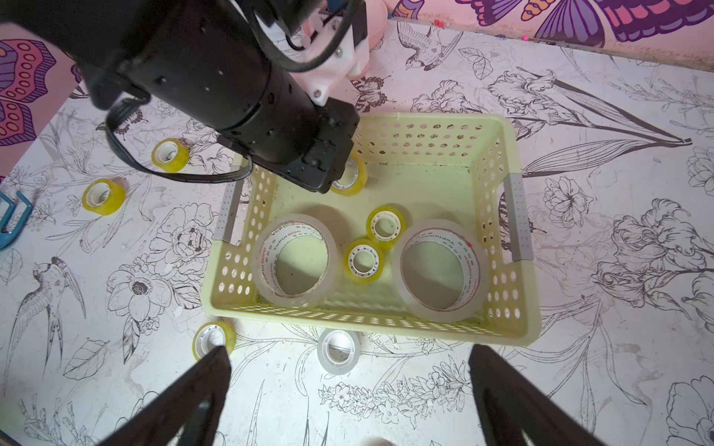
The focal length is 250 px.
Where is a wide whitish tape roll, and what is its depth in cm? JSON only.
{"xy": [444, 233], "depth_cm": 27.9}
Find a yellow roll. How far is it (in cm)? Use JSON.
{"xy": [102, 199], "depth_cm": 38.0}
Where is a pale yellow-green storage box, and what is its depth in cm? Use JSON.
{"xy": [440, 161], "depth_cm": 34.1}
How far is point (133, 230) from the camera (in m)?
0.36
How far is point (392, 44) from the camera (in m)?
0.42
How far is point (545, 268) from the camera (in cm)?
29.3
